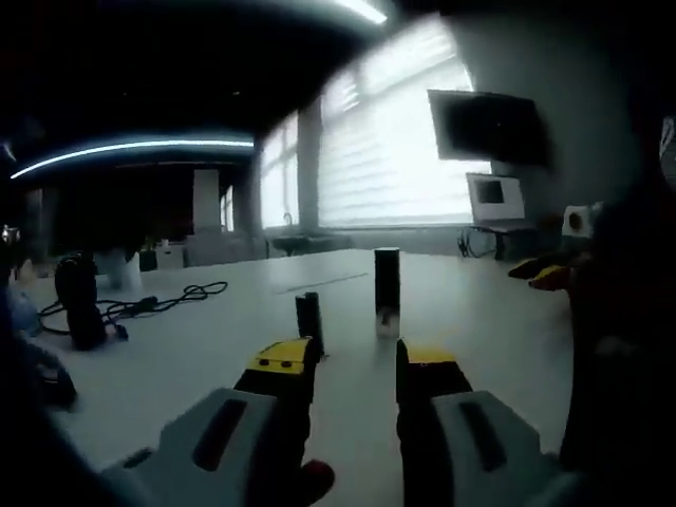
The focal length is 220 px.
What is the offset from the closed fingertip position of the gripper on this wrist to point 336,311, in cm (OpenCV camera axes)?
(-1.5, 7.4, 29.0)

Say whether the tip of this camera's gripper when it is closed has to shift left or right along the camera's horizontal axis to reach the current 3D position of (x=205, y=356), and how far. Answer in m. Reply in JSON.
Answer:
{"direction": "left", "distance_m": 0.183}

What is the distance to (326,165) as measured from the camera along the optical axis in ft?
7.705

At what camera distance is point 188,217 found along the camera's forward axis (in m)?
4.290

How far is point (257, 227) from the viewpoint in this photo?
4.146 m

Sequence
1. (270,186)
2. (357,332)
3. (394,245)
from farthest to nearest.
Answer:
(270,186), (394,245), (357,332)

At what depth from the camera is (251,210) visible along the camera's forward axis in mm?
4388

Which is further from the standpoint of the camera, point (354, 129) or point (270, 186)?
point (270, 186)

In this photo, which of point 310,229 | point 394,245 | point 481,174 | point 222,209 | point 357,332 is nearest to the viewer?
point 357,332

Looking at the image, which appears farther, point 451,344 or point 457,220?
point 457,220

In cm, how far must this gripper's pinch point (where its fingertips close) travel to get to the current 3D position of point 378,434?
10.0

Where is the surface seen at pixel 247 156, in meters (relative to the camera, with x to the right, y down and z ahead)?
(-2.274, -2.059, 4.587)

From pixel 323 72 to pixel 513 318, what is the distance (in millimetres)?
3185

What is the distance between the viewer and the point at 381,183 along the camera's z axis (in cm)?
177.1

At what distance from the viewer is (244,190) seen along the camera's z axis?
15.940ft

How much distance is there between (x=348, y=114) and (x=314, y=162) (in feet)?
2.425

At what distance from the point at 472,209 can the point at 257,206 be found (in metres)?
4.014

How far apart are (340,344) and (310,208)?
2.476m

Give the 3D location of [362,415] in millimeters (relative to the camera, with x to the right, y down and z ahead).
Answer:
(15, 144, 150)

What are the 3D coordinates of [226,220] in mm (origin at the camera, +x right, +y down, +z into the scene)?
(-2962, -627, 5019)

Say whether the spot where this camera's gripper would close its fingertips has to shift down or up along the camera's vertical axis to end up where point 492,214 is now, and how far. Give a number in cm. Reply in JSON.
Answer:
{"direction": "up", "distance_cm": 19.3}

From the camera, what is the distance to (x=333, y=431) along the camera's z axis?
132 mm

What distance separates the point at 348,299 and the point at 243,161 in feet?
17.262

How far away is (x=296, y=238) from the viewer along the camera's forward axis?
216.2 cm

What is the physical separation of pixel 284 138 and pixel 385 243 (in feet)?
8.195

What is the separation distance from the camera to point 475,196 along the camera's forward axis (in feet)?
2.934
